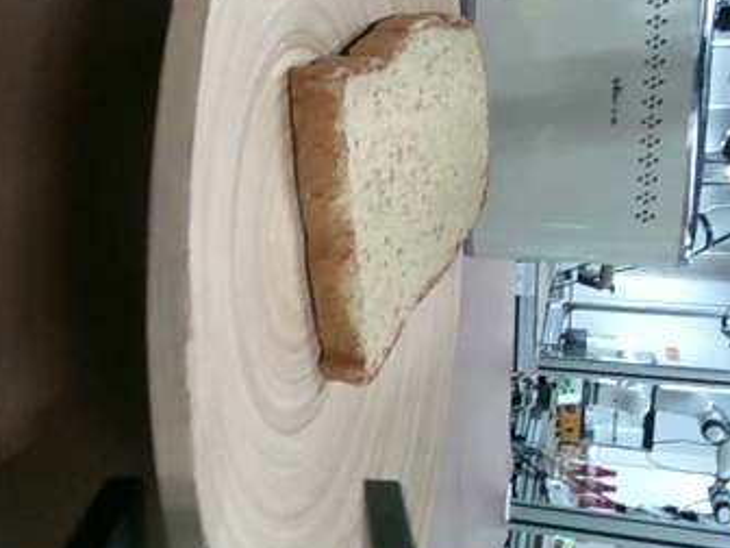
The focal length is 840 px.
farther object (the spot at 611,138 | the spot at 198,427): spot at 611,138
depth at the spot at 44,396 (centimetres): 17
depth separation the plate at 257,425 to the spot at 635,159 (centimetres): 34
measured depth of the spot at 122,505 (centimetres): 15
